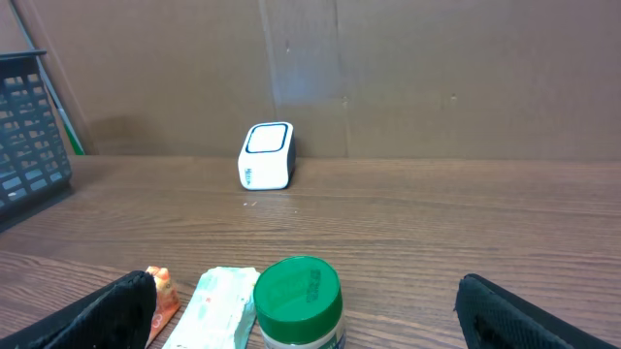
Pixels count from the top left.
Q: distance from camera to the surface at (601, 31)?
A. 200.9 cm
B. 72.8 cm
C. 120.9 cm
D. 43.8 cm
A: D.
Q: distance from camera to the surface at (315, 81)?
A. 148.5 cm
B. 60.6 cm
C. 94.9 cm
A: B.
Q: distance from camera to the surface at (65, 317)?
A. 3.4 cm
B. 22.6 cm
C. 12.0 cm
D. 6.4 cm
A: D.
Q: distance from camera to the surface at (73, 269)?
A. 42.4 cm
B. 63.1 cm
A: A.
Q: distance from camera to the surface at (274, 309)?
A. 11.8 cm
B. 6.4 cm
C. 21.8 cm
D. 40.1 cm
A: C.
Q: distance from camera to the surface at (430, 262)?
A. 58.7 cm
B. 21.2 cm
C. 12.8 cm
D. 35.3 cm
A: D.
